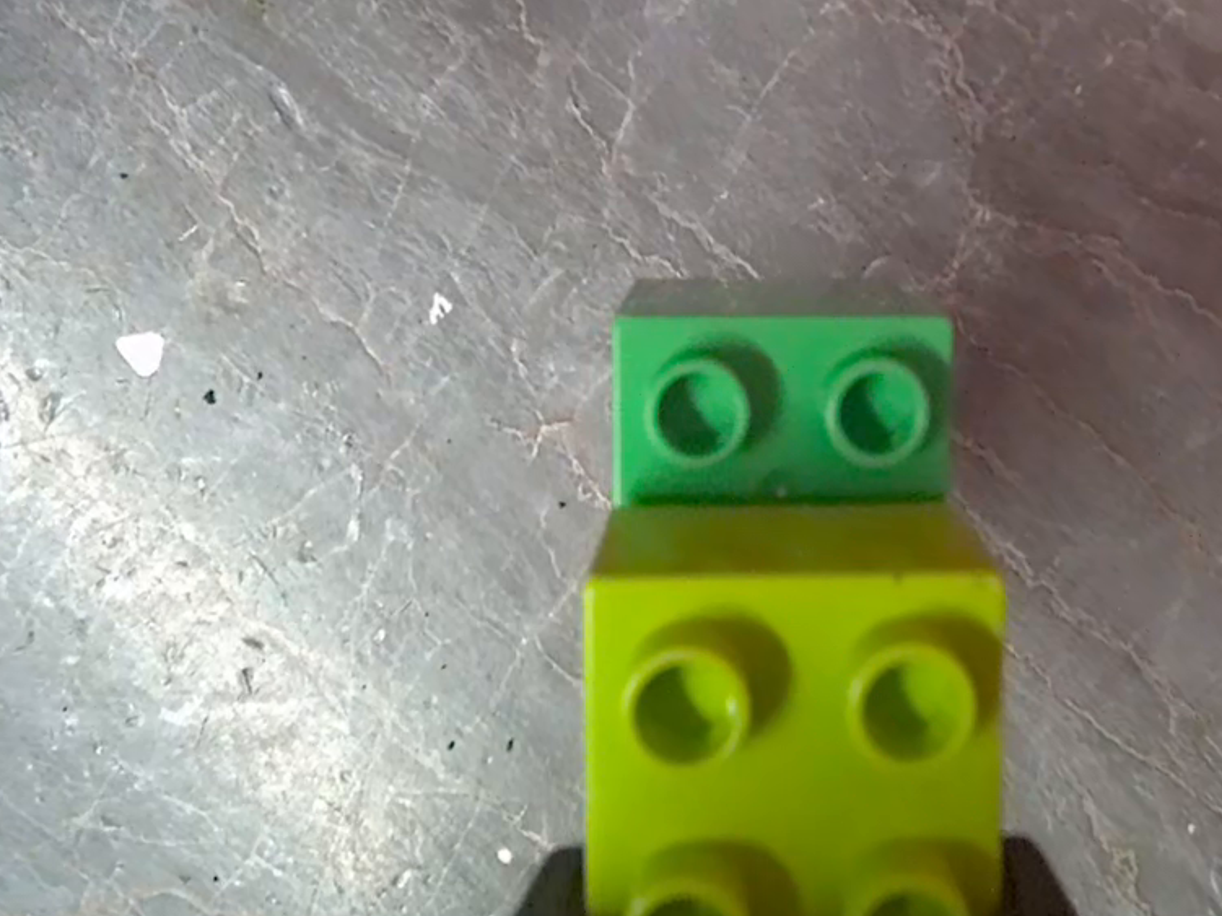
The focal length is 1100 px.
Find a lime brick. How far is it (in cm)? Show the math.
Pixel: (793, 636)
Opposite edges: (586, 900), (996, 900)
Span in pixels = 996 - 586 = 410 px
Physical span ~ 3.0 cm
Distance from the camera = focal length * physical span / span in pixels = 1100 * 3.0 / 410 = 8.0 cm
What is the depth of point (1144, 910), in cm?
26.0
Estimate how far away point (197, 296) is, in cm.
22.4
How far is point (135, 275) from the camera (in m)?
0.222
